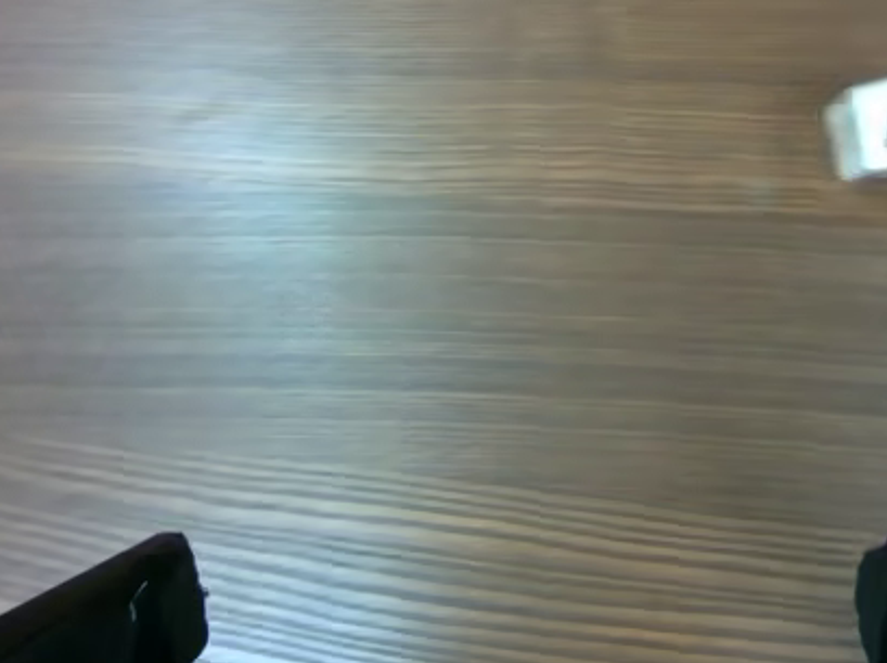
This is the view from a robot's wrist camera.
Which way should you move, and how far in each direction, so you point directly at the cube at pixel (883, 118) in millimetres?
Translate 125 millimeters to the right and 27 millimeters up.

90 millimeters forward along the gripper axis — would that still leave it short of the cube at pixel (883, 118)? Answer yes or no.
yes

